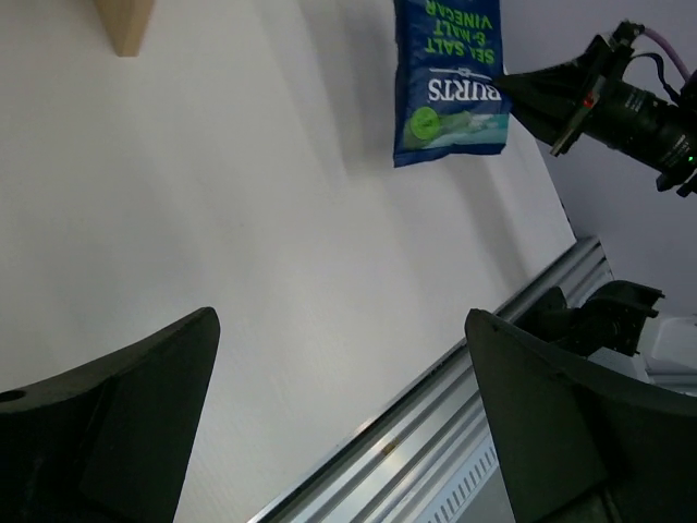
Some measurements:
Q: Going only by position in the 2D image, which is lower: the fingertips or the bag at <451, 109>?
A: The fingertips
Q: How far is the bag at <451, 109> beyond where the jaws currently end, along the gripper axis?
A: 11.4 in
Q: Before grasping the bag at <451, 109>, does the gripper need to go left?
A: No
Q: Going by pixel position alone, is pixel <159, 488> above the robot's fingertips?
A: No
